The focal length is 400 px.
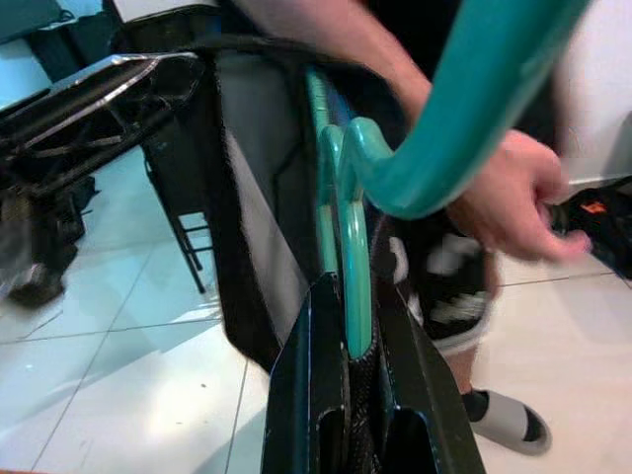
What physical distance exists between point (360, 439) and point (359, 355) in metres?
0.015

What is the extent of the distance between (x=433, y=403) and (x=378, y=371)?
1.0cm

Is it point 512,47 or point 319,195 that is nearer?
point 512,47

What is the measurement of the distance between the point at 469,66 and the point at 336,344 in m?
0.050

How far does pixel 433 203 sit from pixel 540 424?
0.967 metres

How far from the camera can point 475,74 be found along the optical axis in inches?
2.15

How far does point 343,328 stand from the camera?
7.4 centimetres

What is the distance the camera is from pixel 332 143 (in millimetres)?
95

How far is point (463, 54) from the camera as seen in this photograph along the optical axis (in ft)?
0.180

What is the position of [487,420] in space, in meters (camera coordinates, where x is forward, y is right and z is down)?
(0.815, 0.363, 0.401)

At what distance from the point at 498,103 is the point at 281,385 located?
0.056 m

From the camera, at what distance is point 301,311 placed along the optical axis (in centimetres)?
8.1

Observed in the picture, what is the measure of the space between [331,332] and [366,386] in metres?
0.011

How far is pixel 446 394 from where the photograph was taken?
6.6 centimetres

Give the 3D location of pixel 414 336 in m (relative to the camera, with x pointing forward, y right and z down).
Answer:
(0.075, 0.019, 0.021)

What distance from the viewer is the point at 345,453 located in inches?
2.58

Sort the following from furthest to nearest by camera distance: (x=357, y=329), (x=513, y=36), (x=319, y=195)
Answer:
(x=319, y=195), (x=357, y=329), (x=513, y=36)

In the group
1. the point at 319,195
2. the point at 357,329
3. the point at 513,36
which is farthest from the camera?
the point at 319,195

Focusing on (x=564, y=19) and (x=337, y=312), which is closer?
(x=564, y=19)

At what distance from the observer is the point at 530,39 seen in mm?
51

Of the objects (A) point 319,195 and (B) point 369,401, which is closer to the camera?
(B) point 369,401

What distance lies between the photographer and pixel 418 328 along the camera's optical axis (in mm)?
79

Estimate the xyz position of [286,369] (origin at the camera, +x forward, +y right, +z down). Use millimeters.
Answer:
(69, -5, 25)
